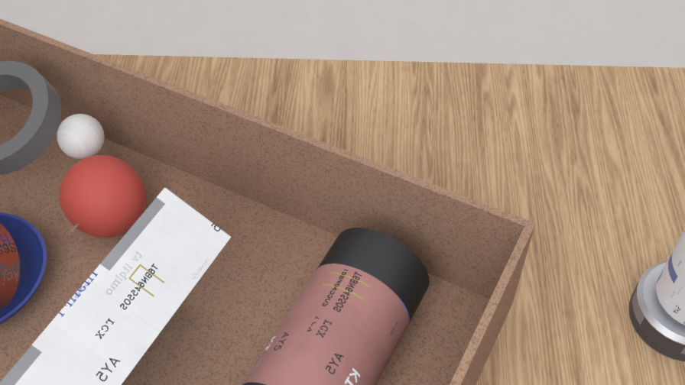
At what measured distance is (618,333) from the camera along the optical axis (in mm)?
696

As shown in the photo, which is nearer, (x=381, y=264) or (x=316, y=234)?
(x=381, y=264)

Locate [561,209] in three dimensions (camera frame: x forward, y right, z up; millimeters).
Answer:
(781, 211, -17)

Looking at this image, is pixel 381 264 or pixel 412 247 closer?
pixel 381 264

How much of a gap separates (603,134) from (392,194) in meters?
0.292

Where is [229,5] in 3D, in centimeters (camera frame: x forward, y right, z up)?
(193.7, -26.9, 44.7)

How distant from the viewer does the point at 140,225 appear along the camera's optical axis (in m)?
0.562

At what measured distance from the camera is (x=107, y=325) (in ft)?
1.727

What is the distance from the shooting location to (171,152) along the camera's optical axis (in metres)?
0.797

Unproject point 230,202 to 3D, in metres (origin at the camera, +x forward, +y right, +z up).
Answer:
(0.788, -0.109, -0.009)

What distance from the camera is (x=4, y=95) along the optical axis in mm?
882

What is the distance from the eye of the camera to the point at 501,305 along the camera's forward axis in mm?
613

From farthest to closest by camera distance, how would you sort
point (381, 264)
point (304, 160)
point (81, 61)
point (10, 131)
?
point (10, 131) → point (81, 61) → point (304, 160) → point (381, 264)

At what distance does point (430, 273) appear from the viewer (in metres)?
0.731

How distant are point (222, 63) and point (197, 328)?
34.0 cm

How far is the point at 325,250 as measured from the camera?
2.462 ft

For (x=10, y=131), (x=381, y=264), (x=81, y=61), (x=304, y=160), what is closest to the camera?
(x=381, y=264)

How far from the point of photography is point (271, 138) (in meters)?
0.698

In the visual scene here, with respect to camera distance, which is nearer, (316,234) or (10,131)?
(316,234)

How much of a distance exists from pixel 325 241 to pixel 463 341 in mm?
160

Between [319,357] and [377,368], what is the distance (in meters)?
0.053

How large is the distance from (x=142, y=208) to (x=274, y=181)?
12.4 centimetres

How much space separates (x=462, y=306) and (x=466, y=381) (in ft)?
0.466
